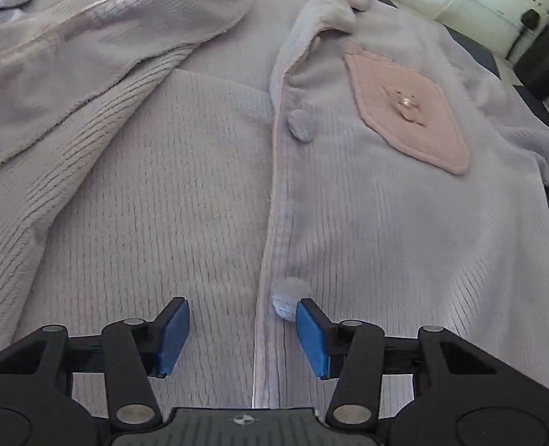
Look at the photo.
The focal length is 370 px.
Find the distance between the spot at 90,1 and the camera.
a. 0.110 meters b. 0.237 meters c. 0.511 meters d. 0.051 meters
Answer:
b
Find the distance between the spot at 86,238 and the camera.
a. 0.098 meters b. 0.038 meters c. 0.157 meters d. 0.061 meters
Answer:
c
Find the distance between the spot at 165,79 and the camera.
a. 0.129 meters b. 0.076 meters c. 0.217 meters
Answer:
c
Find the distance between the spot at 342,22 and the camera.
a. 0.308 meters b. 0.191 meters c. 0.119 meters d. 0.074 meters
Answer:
a
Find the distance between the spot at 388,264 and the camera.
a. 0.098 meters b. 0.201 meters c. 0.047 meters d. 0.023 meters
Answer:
b
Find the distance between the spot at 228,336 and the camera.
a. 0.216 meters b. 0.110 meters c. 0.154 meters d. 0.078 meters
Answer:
c
